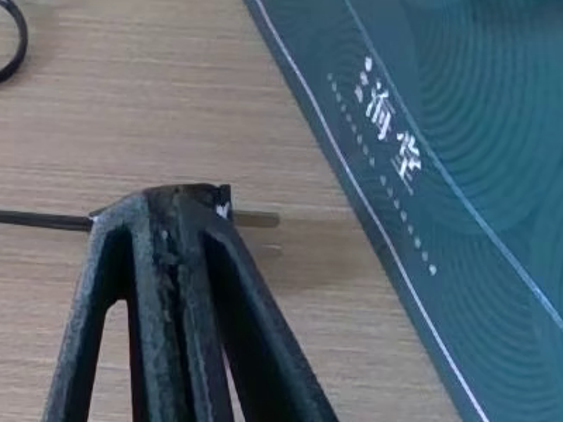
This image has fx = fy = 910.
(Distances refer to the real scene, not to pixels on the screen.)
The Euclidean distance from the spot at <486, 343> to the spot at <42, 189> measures 14.6 cm.
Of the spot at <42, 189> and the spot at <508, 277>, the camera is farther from the spot at <42, 189>.
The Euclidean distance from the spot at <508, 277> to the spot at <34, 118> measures 17.1 cm.
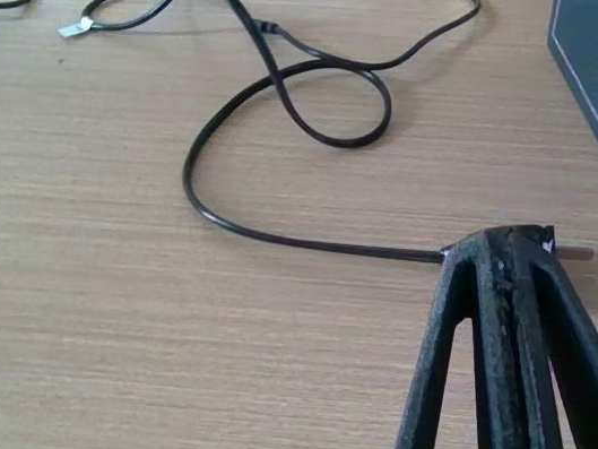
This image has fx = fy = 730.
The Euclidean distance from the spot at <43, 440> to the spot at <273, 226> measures 11.9 cm.
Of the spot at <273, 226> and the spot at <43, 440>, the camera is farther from the spot at <273, 226>.
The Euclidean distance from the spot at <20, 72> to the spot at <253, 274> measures 20.2 cm.
